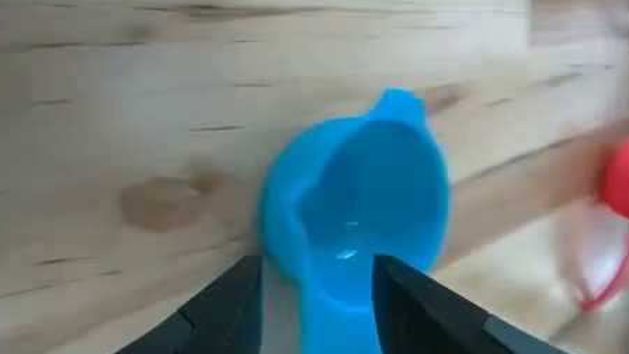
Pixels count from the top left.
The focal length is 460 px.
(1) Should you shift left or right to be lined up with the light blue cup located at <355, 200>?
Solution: right
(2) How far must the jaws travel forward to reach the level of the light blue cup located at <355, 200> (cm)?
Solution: 6.6 centimeters
